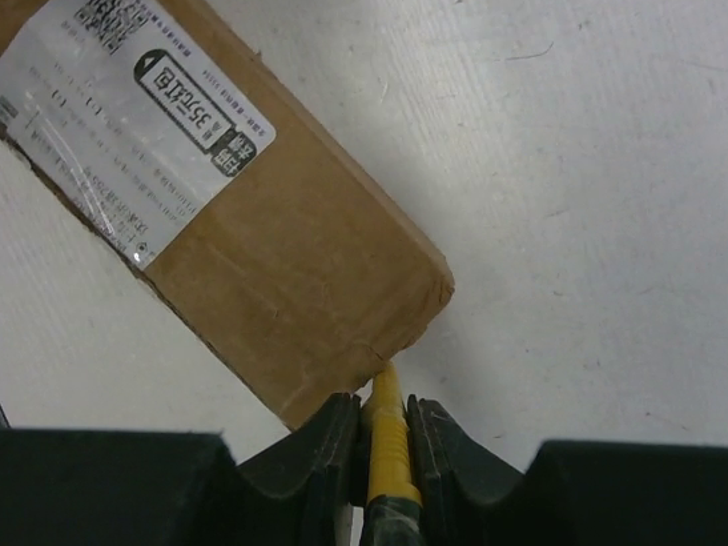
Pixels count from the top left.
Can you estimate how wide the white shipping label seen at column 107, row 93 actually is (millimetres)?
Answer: approx. 73 millimetres
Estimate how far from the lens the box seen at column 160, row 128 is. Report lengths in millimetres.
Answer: approx. 153 millimetres
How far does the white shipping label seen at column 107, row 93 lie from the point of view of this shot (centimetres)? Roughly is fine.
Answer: approx. 15 centimetres
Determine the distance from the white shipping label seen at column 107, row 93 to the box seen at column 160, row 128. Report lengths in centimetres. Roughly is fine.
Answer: approx. 2 centimetres
